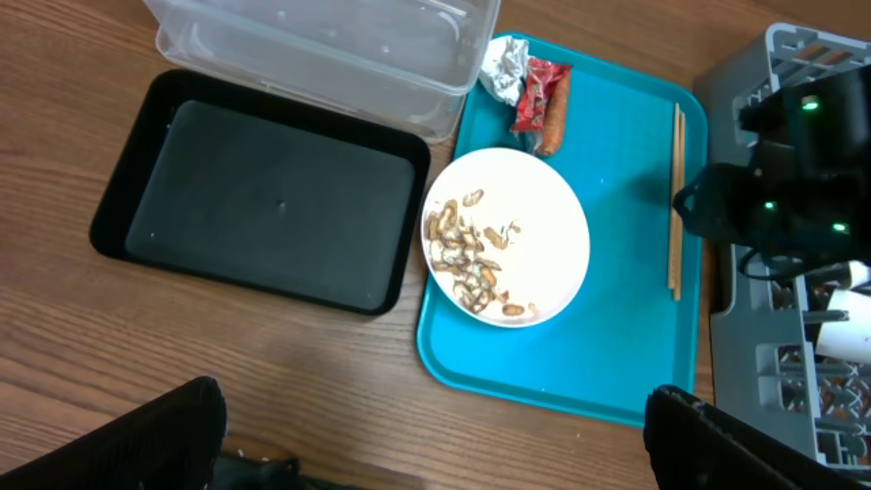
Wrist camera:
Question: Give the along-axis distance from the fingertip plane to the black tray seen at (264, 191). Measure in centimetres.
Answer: Looks like 34.9 cm.

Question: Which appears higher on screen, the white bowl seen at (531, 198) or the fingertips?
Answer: The white bowl seen at (531, 198) is higher in the picture.

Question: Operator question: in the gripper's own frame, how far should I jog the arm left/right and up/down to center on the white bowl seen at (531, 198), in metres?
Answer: You'd move 0.101 m right and 0.091 m down.

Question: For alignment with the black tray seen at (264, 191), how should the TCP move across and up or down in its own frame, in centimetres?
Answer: Shift 17.2 cm left and 7.2 cm down.

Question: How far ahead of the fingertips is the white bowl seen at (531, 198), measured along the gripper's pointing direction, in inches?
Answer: Still 15.0 in.

